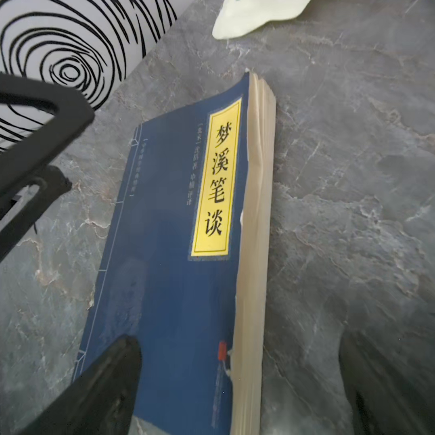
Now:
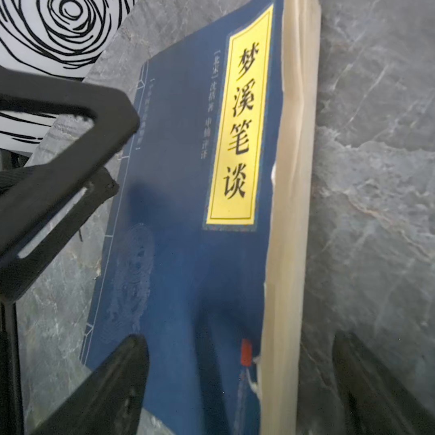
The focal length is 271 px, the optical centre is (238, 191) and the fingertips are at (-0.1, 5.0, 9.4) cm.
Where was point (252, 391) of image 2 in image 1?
[227, 376]
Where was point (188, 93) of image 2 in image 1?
[176, 153]
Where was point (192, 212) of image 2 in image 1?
[179, 247]
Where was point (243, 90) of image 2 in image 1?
[219, 155]
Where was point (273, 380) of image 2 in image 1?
[242, 368]
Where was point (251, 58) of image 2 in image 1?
[226, 132]
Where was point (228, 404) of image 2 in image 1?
[208, 393]
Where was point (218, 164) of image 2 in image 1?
[201, 209]
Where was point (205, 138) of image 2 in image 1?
[190, 189]
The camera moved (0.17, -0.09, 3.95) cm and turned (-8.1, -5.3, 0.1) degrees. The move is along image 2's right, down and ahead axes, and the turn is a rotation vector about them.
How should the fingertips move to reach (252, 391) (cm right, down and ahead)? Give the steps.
Same point in image 1: (227, 376)
Lens distortion: small
Corrected for the turn = (227, 376) rotated by (8.1, 5.3, -0.1) degrees = (252, 325)
Parallax in y = 325 - 391 = -66 px
Pixels from centre = 325 - 191 = 134 px
Depth = (focal length × move down - pixels from centre × move ahead) / parallax = (271 × (-0.09) - 134 × 3.95) / (-66) = (-24.39 - 529.3) / (-66) = -553.69 / (-66) = 8.4 cm
Right of the camera ≈ 0.4 cm
Down from the camera ≈ 5.8 cm
Offset = (right, down, depth) - fingertips = (0.4, 5.8, 8.4) - (-0.1, 5.0, 9.4) = (0.5, 0.8, -1.0) cm
Would the fingertips close on that exact spot? yes
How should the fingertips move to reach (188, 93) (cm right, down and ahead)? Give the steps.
Same point in image 1: (176, 153)
Lens distortion: small, but non-square pixels can throw off triangulation
Estimated depth ≈ 15.7 cm
Right of the camera ≈ -2.9 cm
Down from the camera ≈ -5.3 cm
Offset = (right, down, depth) - fingertips = (-2.9, -5.3, 15.7) - (-0.1, 5.0, 9.4) = (-2.8, -10.3, 6.3) cm
Would the fingertips close on that exact spot? no
